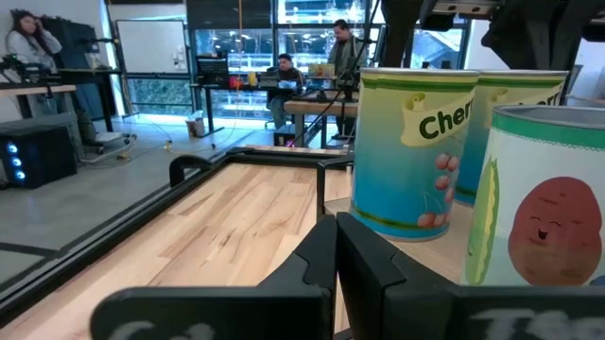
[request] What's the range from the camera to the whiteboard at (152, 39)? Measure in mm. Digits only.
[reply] 4840
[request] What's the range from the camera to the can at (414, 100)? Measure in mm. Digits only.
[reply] 160
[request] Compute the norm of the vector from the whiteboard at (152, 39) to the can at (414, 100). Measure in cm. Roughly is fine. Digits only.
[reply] 570
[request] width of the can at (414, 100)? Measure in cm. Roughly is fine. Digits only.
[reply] 6
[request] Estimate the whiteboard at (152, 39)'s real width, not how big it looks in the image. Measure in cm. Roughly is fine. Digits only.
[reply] 106
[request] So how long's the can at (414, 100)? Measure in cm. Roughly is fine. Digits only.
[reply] 10
